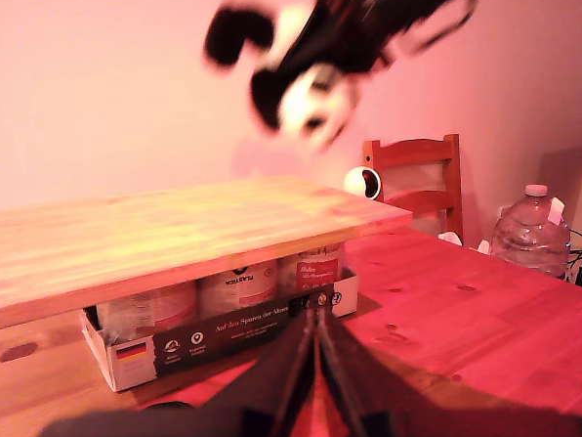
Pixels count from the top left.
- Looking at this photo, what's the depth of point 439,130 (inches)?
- 52.3 in
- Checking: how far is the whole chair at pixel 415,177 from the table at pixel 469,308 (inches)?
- 30.2 in
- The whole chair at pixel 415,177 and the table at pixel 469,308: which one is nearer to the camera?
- The table
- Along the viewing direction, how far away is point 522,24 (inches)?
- 56.6 in
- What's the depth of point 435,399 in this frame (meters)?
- 0.433 m
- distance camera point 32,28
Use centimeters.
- 63.4 cm
